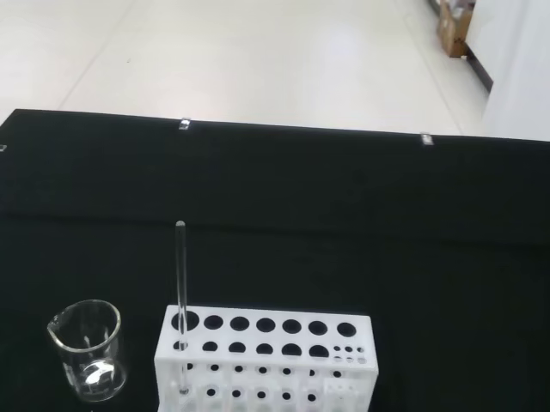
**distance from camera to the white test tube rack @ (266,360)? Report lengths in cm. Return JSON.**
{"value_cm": 53.6}

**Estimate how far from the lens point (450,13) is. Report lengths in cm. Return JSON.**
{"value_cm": 372.3}

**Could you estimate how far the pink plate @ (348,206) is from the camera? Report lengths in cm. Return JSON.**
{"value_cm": null}

